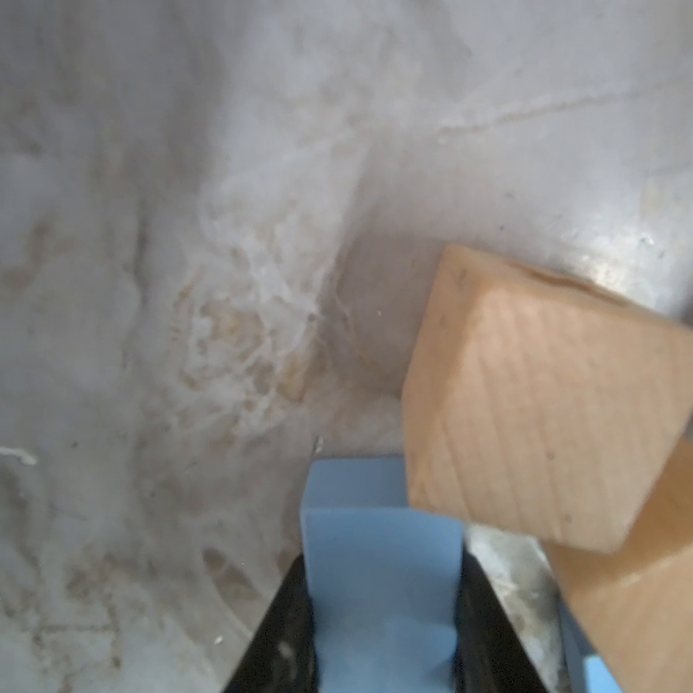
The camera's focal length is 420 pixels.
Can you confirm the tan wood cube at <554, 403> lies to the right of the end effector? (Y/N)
Y.

